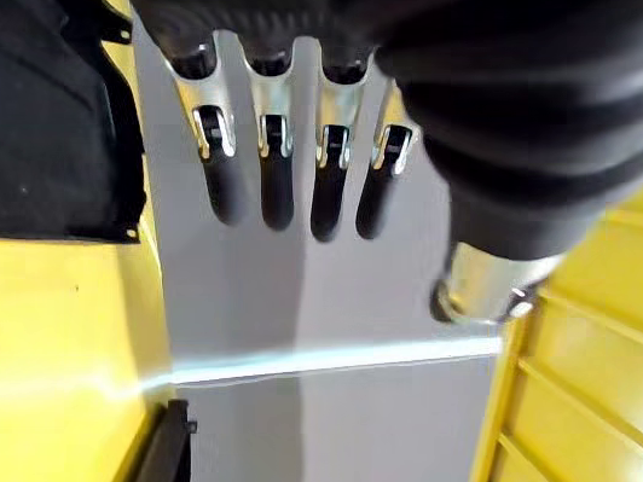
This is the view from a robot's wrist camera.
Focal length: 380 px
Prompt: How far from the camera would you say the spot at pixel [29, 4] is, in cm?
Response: 19.9 centimetres

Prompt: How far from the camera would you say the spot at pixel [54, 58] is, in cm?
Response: 21.4 centimetres

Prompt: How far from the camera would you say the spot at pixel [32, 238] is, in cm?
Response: 18.4 centimetres

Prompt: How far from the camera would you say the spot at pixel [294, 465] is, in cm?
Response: 92.1 centimetres

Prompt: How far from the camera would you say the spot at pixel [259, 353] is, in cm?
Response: 86.3 centimetres

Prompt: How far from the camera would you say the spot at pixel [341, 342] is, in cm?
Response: 88.3 centimetres

